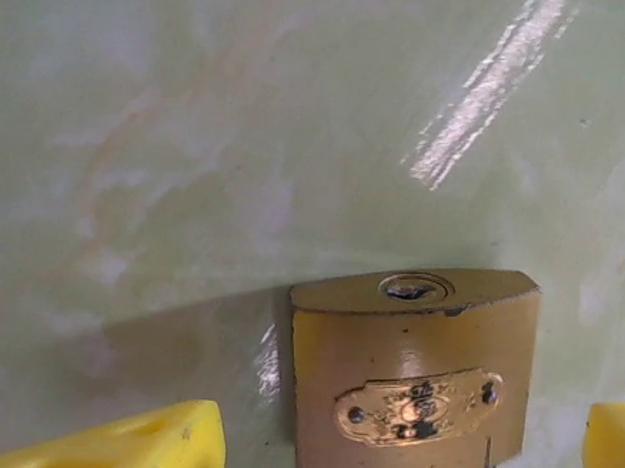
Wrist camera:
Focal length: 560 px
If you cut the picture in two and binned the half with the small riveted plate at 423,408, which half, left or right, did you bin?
right
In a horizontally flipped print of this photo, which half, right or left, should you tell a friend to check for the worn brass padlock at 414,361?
left
